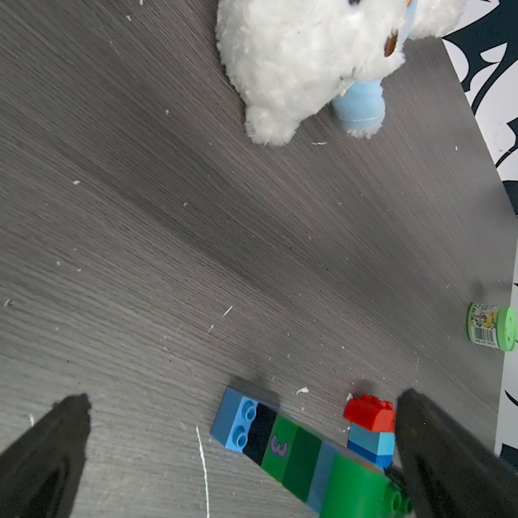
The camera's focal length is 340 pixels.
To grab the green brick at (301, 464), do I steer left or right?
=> right
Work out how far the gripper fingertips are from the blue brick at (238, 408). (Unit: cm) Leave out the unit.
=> 14.9
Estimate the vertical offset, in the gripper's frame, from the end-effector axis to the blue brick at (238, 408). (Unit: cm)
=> down 11.9
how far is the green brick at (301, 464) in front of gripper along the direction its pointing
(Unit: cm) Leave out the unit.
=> 5.3
